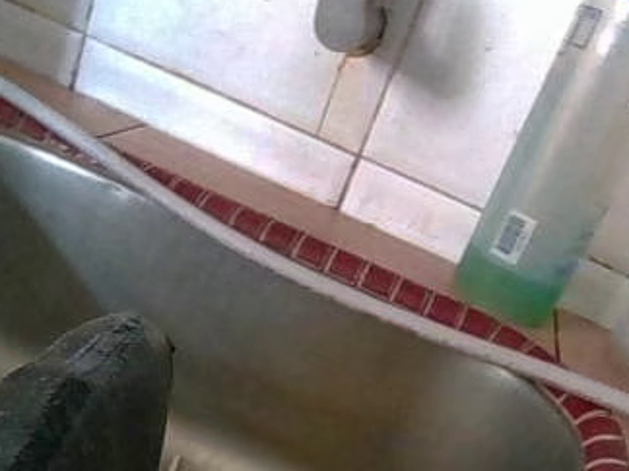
From the lens, the spot at pixel (111, 70) is about 51.4cm away.
Between the spot at pixel (412, 219) and the spot at pixel (581, 413), the lens is nearest to the spot at pixel (581, 413).
Seen from the camera, the spot at pixel (22, 233) lies at a depth of 44.5cm.
The camera depth at the spot at pixel (185, 316) is 43.6cm.
Relative to the camera, the spot at pixel (278, 33) sits at a depth of 48.9cm.
The estimated distance from the spot at pixel (185, 316) to the spot at pixel (412, 219) is 15.8cm.
In this image, the depth of the spot at pixel (45, 464) is roughly 6.5cm.
The direct distance between the spot at pixel (22, 233) and the spot at pixel (111, 70) works out to 13.0cm.
